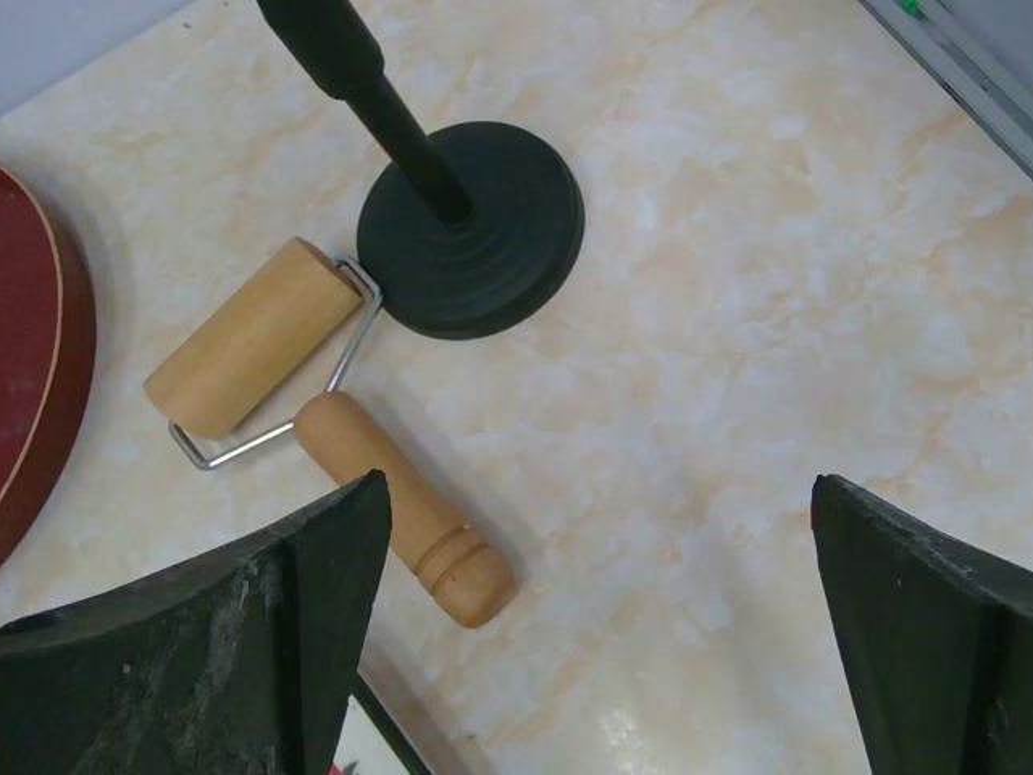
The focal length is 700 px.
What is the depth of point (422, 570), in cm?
26.4
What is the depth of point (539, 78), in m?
0.360
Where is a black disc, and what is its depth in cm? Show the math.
Location: (468, 275)
Opposite edges: (384, 299), (562, 162)
Size in the image = sqrt((562 - 384)^2 + (299 - 162)^2) = 225 px
Real size: about 10.3 cm
Distance = focal length * real size / size in the image = 700 * 10.3 / 225 = 32.0 cm
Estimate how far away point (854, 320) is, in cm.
29.1
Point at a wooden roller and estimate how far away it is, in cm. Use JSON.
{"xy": [459, 565], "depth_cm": 26.1}
